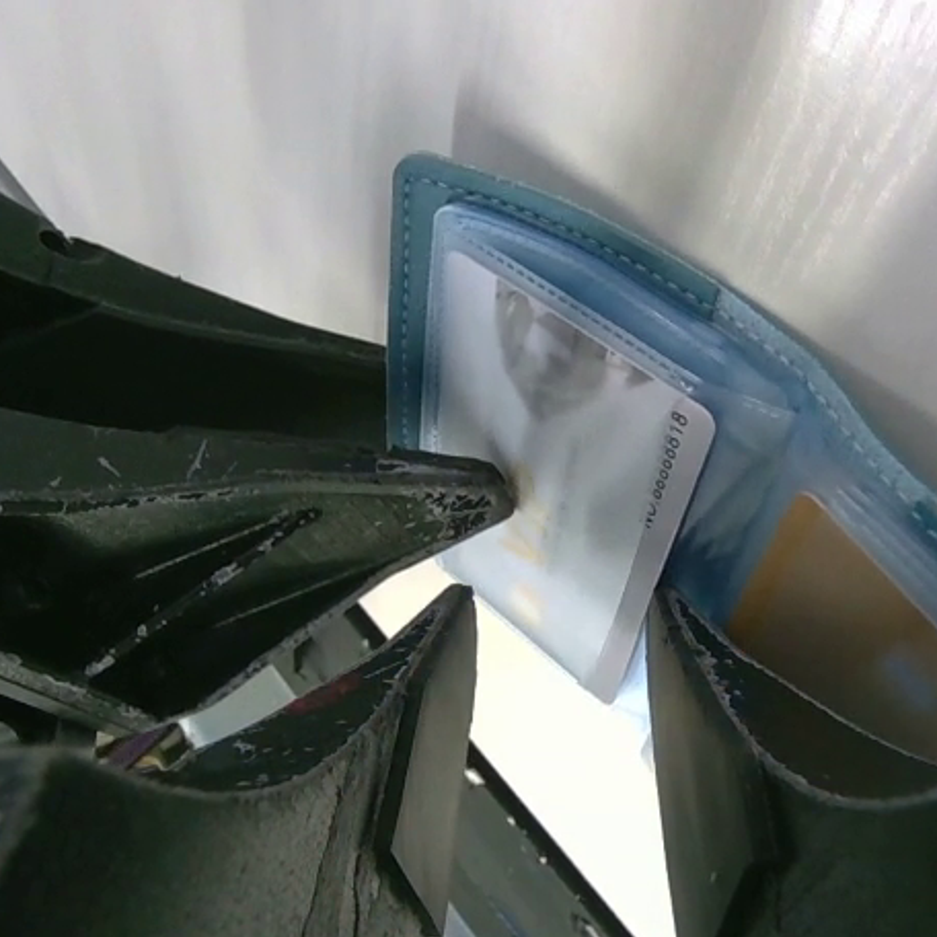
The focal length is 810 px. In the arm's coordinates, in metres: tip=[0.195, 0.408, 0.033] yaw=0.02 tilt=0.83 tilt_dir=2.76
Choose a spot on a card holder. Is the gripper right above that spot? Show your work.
Card holder: pixel (802, 504)
Going straight down, the gripper lands at: (588, 583)
Offset right in the image ≈ 0.038 m
Offset up in the image ≈ 0.033 m
Image right, in the arm's axes = (cos(yaw), sin(yaw)) = (cos(0.02), sin(0.02)) = (1.000, 0.020)
Image up, in the arm's axes = (-sin(yaw), cos(yaw)) = (-0.020, 1.000)
Move = offset right × image right + offset up × image up = 0.038 × (1.000, 0.020) + 0.033 × (-0.020, 1.000) = (0.037, 0.034) m
Goal = tip + move = (0.195, 0.408) + (0.037, 0.034) = (0.232, 0.442) m
Length of the move = √(0.037² + 0.034²) = 0.050 m
Lined up (within 0.02 m)? 0.050 ≥ 0.02, so no
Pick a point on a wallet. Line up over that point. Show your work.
Wallet: pixel (839, 572)
Going straight down, the gripper lands at: (588, 583)
Offset right in the image ≈ 0.045 m
Offset up in the image ≈ 0.025 m
Image right, in the arm's axes = (cos(yaw), sin(yaw)) = (cos(0.02), sin(0.02)) = (1.000, 0.020)
Image up, in the arm's axes = (-sin(yaw), cos(yaw)) = (-0.020, 1.000)
Move = offset right × image right + offset up × image up = 0.045 × (1.000, 0.020) + 0.025 × (-0.020, 1.000) = (0.044, 0.026) m
Goal = tip + move = (0.195, 0.408) + (0.044, 0.026) = (0.239, 0.434) m
Length of the move = √(0.044² + 0.026²) = 0.051 m
Already lined up (within 0.02 m)? 0.051 ≥ 0.02, so no
